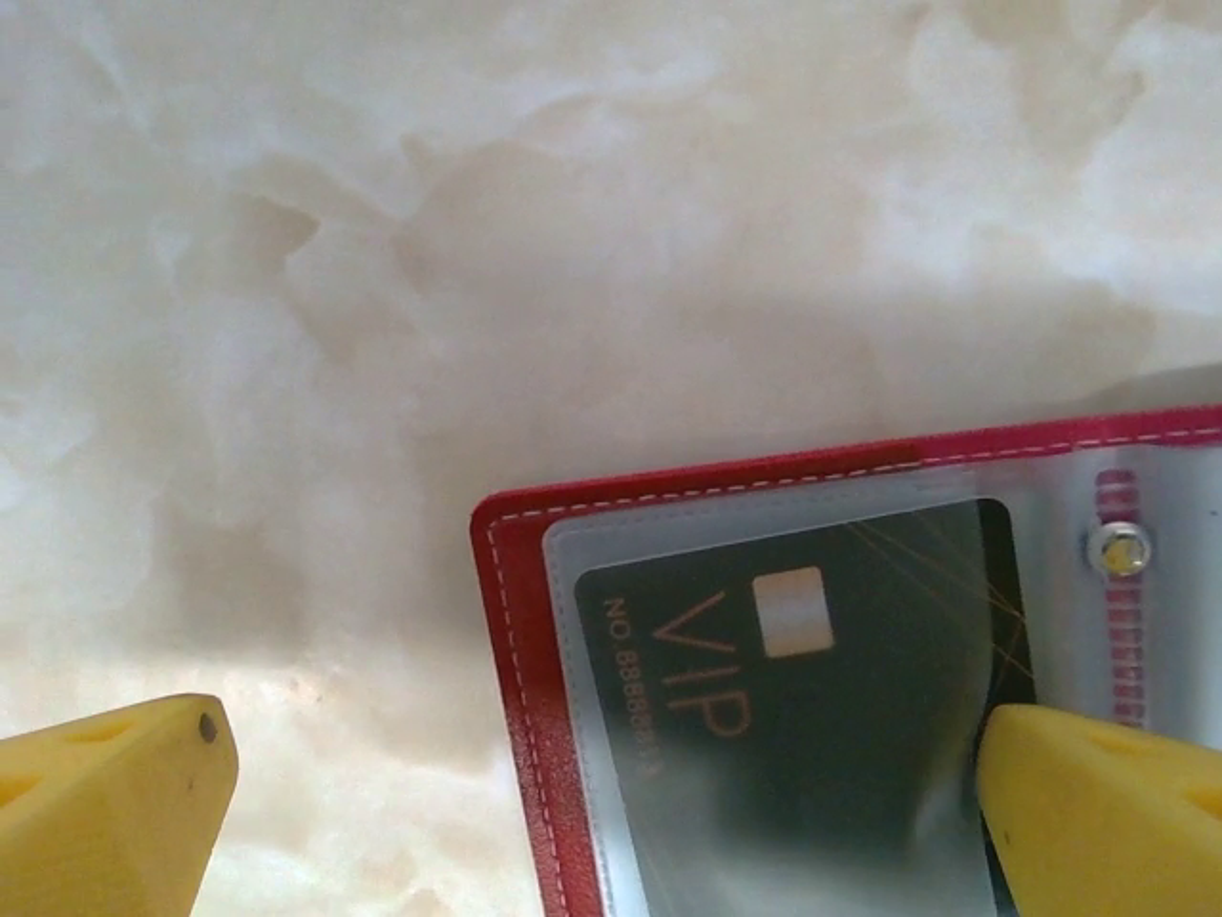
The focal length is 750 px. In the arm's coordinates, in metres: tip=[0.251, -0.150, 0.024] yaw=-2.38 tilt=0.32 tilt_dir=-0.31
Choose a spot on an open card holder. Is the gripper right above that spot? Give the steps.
Open card holder: at (531, 728)
Going straight down, the gripper lands at: (611, 716)
Gap right in the picture: about -0.012 m
Gap up in the picture: about -0.004 m
Picture right, in the arm's axes = (cos(yaw), sin(yaw)) = (cos(-2.38), sin(-2.38)) = (-0.724, -0.690)
Picture up, in the arm's axes = (-sin(yaw), cos(yaw)) = (0.690, -0.724)
Move = gap right * picture right + gap up * picture up = -0.012 * (-0.724, -0.690) + (-0.004) * (0.690, -0.724) = (0.006, 0.011) m
Goal = tip + move = (0.251, -0.150) + (0.006, 0.011) = (0.257, -0.139) m
Length of the move = sqrt(0.006^2 + 0.011^2) = 0.013 m
Lined up (within 0.02 m)? 0.013 < 0.02, so yes
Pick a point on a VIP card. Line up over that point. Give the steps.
VIP card: at (802, 688)
Going straight down, the gripper lands at: (611, 716)
Gap right in the picture: about 0.024 m
Gap up in the picture: about 0.006 m
Picture right, in the arm's axes = (cos(yaw), sin(yaw)) = (cos(-2.38), sin(-2.38)) = (-0.724, -0.690)
Picture up, in the arm's axes = (-sin(yaw), cos(yaw)) = (0.690, -0.724)
Move = gap right * picture right + gap up * picture up = 0.024 * (-0.724, -0.690) + 0.006 * (0.690, -0.724) = (-0.013, -0.021) m
Goal = tip + move = (0.251, -0.150) + (-0.013, -0.021) = (0.238, -0.171) m
Length of the move = sqrt((-0.013)^2 + (-0.021)^2) = 0.025 m
Lined up to begin with (within 0.02 m)? 0.025 >= 0.02, so no
